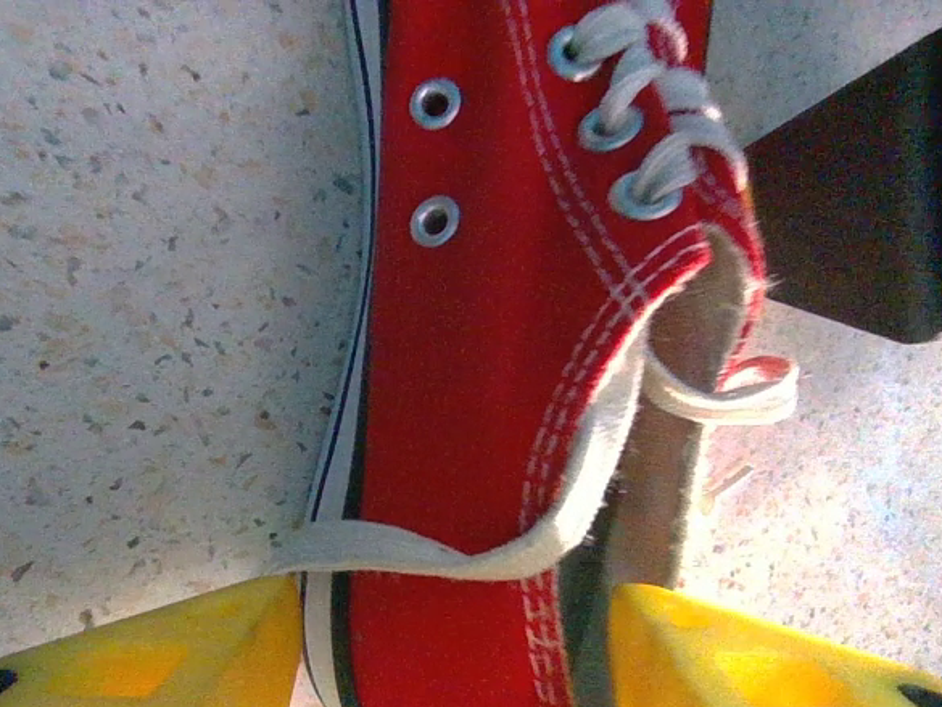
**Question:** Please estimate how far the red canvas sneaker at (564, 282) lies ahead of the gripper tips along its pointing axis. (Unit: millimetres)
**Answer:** about 22 millimetres

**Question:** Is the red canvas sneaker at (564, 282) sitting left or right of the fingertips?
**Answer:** right

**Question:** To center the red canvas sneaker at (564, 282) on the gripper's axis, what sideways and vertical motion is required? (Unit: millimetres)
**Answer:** right by 16 millimetres; up by 44 millimetres

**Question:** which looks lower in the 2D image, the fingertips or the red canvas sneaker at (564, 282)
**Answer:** the fingertips

